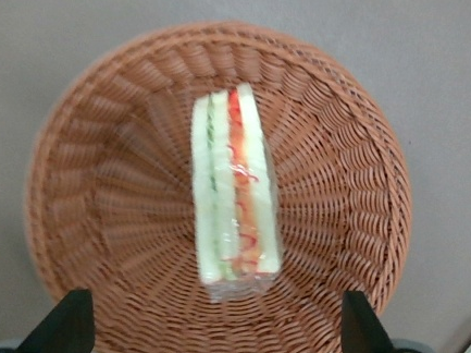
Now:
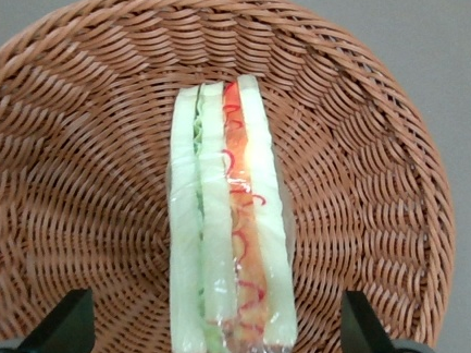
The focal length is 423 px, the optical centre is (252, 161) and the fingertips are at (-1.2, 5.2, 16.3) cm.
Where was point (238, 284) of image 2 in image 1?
[238, 236]
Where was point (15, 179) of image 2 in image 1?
[87, 174]
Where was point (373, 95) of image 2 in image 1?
[337, 92]
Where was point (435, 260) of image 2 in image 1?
[395, 212]
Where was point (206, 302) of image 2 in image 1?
[218, 248]
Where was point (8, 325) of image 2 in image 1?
[96, 276]
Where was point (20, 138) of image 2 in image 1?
[86, 145]
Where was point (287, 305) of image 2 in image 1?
[271, 247]
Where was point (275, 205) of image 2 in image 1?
[264, 181]
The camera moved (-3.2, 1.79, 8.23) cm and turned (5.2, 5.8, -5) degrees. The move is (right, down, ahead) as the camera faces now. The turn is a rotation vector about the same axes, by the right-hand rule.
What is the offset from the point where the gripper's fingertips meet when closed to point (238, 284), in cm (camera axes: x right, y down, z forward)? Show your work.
In image 1: (238, 236)
Lens distortion: small
Without the rotation = (238, 236) rotated by (-5.2, -5.8, 5) degrees = (186, 274)
Shift in x = 186 - 238 = -52 px
Pixels from centre = 186 - 252 = -66 px
Depth = (focal length * move right - pixels from centre * move ahead) / shift = (423 * (-3.2) - (-66) * 8.23) / (-52) = (-1353.6 - (-543.18)) / (-52) = -810.42 / (-52) = 15.6 cm
Right of the camera = (x - centre x) * depth / focal length = (238 - 252) * 15.6 / 423 = -0.5 cm
Down from the camera = (y - centre y) * depth / focal length = (284 - 161) * 15.6 / 423 = 4.5 cm
Offset = (right, down, depth) - fingertips = (-0.5, 4.5, 15.6) - (-1.2, 5.2, 16.3) = (0.7, -0.7, -0.7) cm
Between the fingers? yes
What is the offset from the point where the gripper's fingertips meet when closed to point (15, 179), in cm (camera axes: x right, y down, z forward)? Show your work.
In image 1: (87, 174)
Lens distortion: small
Without the rotation = (87, 174) rotated by (-5.2, -5.8, 5) degrees = (32, 197)
Shift in y = 197 - 179 = 18 px
Pixels from centre = 197 - 161 = 36 px
Depth = (focal length * move down - pixels from centre * move ahead) / shift = (423 * 1.79 - 36 * 8.23) / 18 = (757.17 - 296.28) / 18 = 460.89 / 18 = 25.6 cm
Right of the camera = (x - centre x) * depth / focal length = (15 - 252) * 25.6 / 423 = -14.3 cm
Down from the camera = (y - centre y) * depth / focal length = (179 - 161) * 25.6 / 423 = 1.1 cm
Offset = (right, down, depth) - fingertips = (-14.3, 1.1, 25.6) - (-1.2, 5.2, 16.3) = (-13.1, -4.1, 9.3) cm
Between the fingers? no
